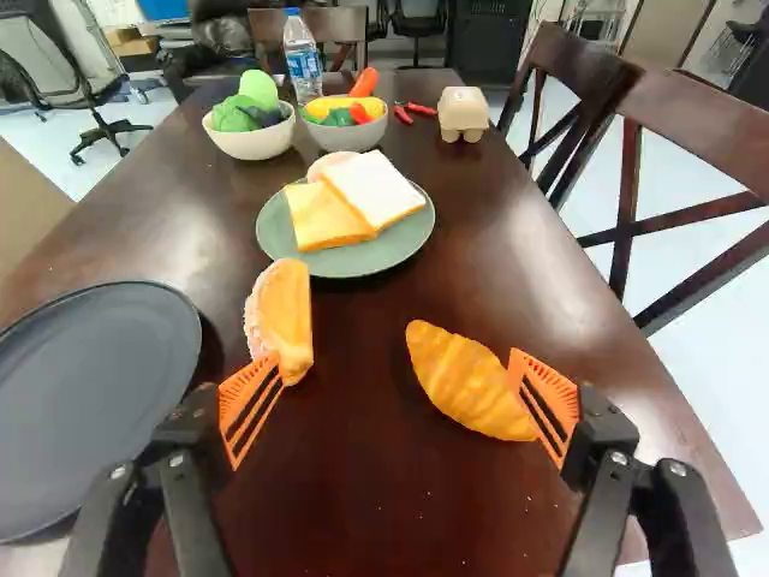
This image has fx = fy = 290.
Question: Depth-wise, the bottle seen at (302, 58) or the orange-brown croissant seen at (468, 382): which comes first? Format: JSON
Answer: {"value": "orange-brown croissant"}

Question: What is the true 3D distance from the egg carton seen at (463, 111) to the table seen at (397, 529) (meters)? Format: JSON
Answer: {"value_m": 0.632}

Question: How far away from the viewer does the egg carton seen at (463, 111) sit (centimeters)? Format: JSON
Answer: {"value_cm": 53.7}

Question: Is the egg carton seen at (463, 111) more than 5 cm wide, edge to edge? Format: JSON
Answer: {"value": true}

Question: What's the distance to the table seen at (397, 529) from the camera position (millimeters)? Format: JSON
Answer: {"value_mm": 209}

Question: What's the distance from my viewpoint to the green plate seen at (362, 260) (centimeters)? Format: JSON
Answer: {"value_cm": 37.5}

